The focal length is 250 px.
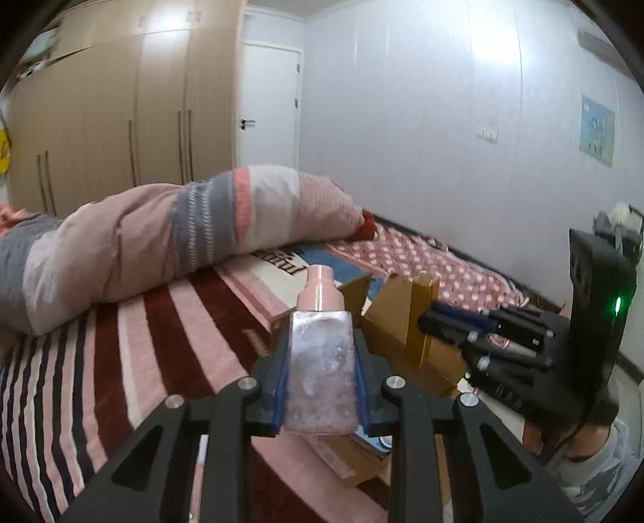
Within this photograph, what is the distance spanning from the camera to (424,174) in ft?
5.780

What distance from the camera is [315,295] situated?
0.448ft

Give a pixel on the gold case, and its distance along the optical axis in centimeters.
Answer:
(420, 298), 18.0 centimeters

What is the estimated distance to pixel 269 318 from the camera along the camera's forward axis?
1.482 feet

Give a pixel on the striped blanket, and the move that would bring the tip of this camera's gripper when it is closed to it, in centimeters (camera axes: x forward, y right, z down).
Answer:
(120, 362), offset (19.0, -37.0, 13.3)

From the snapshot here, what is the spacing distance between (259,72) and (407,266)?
9.006 ft

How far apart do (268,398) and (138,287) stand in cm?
57.8

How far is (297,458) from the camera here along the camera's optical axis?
24.0cm

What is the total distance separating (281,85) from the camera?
7.419ft

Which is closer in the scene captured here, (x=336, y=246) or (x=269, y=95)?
(x=336, y=246)

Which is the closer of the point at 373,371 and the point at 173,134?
the point at 373,371

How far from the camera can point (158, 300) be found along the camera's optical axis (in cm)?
48.0

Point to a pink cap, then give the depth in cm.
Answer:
(320, 295), 13.6 cm

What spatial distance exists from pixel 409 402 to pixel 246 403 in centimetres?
5.2

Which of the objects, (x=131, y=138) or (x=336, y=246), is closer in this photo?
(x=336, y=246)

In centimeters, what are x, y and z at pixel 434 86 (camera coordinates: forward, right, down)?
(134.9, 87.3, -142.5)

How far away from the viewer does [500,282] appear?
1.834ft

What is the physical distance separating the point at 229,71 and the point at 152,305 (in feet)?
6.693

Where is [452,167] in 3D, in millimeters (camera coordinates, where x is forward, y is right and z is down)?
(1547, 993, -784)

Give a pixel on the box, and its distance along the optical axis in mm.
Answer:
(386,317), 293 mm

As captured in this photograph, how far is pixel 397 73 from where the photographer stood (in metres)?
1.511

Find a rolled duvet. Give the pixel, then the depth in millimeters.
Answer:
[141, 233], 429 millimeters
